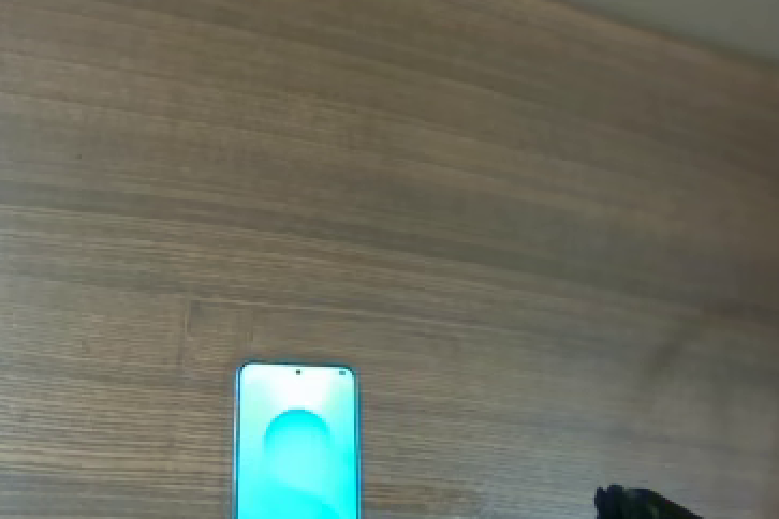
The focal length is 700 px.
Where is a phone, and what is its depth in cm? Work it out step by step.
Pixel: (295, 507)
Edge pixels: (232, 505), (359, 505)
Size in pixels = 359 - 232 = 127 px
True size ≈ 6.9 cm
Distance from the camera = focal length · true size / size in pixels = 700 · 6.9 / 127 = 38.0 cm
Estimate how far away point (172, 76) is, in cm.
42.9
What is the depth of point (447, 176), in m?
0.466
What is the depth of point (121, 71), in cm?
42.0
